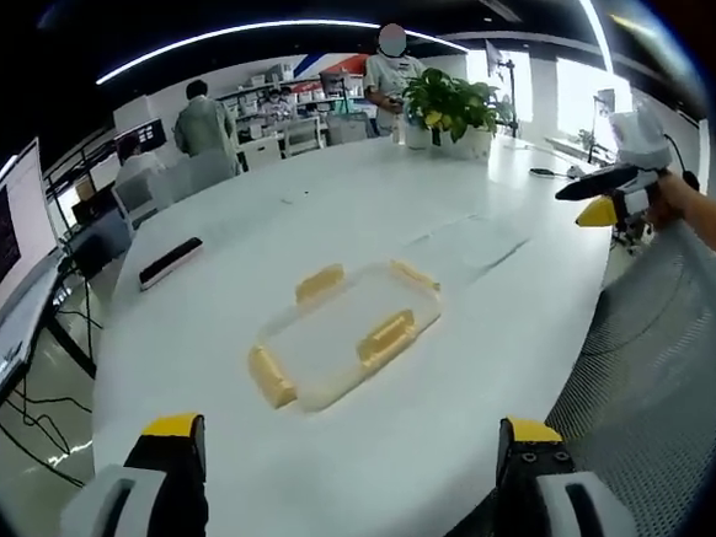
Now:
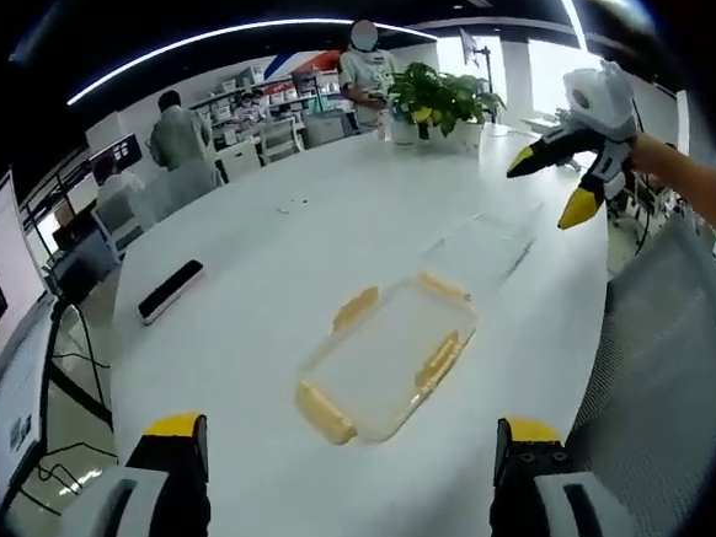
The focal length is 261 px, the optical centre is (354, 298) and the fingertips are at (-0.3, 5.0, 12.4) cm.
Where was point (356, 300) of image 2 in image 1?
[320, 275]
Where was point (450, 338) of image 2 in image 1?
[402, 315]
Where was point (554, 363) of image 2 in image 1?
[522, 358]
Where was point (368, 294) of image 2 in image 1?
[332, 270]
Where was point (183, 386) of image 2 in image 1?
[160, 345]
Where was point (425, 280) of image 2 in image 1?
[393, 266]
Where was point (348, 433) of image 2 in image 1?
[286, 395]
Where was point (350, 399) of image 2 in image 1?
[297, 366]
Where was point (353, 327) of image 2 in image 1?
[317, 302]
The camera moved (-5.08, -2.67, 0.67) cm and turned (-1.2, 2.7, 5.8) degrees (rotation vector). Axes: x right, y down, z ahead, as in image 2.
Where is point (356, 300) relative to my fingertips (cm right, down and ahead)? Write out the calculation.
Match in image 1: (320, 275)
Lens distortion: small
Corrected for the turn = (320, 275) rotated by (1.2, -2.7, -5.8) degrees = (305, 274)
Disparity in x = 305 - 356 = -51 px
Pixels from centre = 305 - 354 = -49 px
Depth = (focal length * move right - pixels from centre * move ahead) / disparity = (261 * (-5.08) - (-49) * 0.67) / (-51) = (-1325.88 - (-32.83)) / (-51) = -1293.05 / (-51) = 25.4 cm
Right of the camera = (x - centre x) * depth / focal length = (356 - 354) * 25.4 / 261 = 0.2 cm
Down from the camera = (y - centre y) * depth / focal length = (300 - 298) * 25.4 / 261 = 0.2 cm
Offset = (right, down, depth) - fingertips = (0.2, 0.2, 25.4) - (-0.3, 5.0, 12.4) = (0.5, -4.8, 13.0) cm
Between the fingers? no
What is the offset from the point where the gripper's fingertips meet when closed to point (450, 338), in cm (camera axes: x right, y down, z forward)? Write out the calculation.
Match in image 1: (402, 315)
Lens distortion: too large to triangulate
Estimated depth ~ 20.8 cm
Right of the camera ~ 8.1 cm
Down from the camera ~ 3.4 cm
Offset = (right, down, depth) - fingertips = (8.1, 3.4, 20.8) - (-0.3, 5.0, 12.4) = (8.4, -1.6, 8.4) cm
Between the fingers? no
